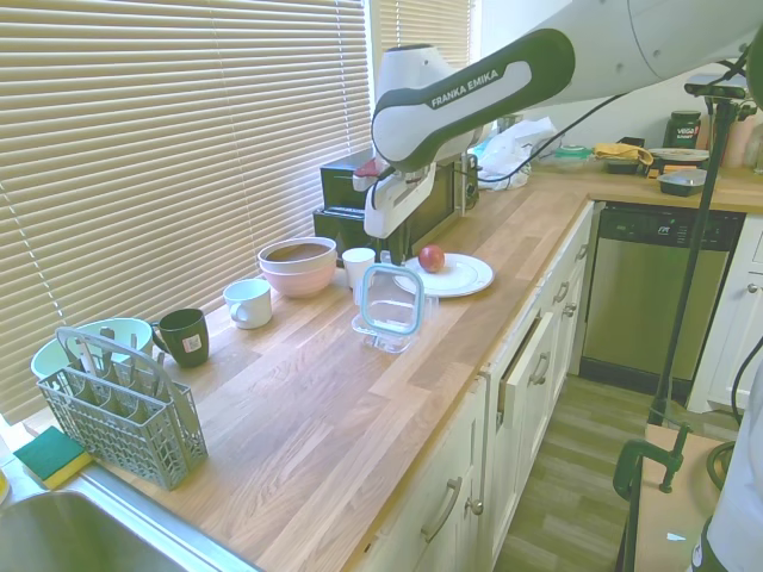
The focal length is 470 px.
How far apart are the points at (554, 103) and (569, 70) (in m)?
0.038
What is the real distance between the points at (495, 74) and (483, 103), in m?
0.029
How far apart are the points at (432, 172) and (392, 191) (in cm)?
15.3
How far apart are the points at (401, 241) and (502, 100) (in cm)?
36.0
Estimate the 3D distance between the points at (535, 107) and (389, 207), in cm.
26.9
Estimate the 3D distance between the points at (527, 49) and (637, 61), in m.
0.095
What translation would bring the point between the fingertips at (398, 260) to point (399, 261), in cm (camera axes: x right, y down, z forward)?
0.2, 0.3, -1.0
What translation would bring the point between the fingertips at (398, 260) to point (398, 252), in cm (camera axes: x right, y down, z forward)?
-0.1, -1.3, -2.5
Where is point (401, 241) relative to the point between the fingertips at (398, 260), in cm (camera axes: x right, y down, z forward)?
0.2, -3.0, -4.5
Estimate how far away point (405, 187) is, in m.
0.729
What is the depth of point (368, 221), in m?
0.703
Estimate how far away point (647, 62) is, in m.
0.413
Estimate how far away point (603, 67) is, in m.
0.427
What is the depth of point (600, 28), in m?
0.414
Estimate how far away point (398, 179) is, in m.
0.713
